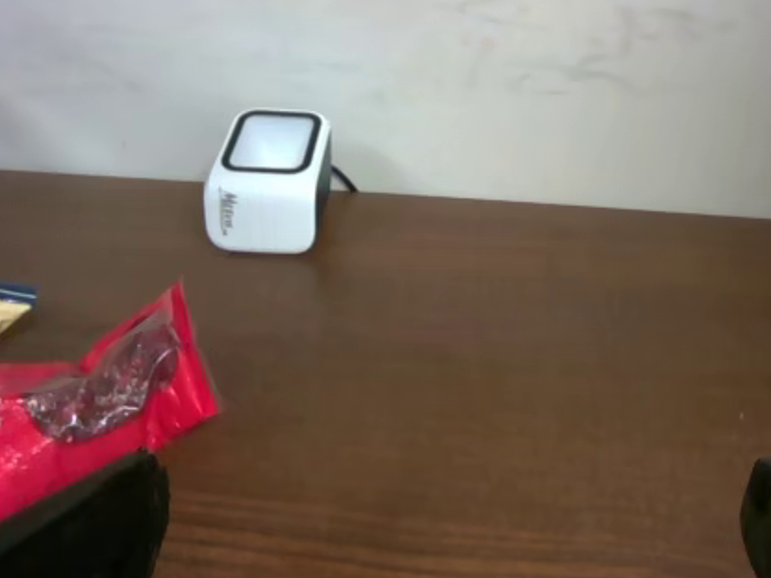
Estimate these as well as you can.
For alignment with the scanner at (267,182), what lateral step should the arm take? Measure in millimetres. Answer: About 150 mm left.
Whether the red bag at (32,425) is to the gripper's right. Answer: no
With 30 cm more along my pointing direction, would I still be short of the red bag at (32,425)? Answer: no
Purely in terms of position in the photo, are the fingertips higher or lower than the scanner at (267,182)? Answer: The fingertips are lower in the photo.
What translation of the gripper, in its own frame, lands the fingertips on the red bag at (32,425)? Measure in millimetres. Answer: It's 195 mm left, 110 mm down and 146 mm forward in the gripper's frame.
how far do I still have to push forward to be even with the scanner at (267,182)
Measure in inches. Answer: Roughly 15.3 in ahead of the tips.
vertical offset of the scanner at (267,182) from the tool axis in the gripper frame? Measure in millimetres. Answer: The up/down offset of the scanner at (267,182) from the tool axis, in the gripper frame, is 68 mm down.
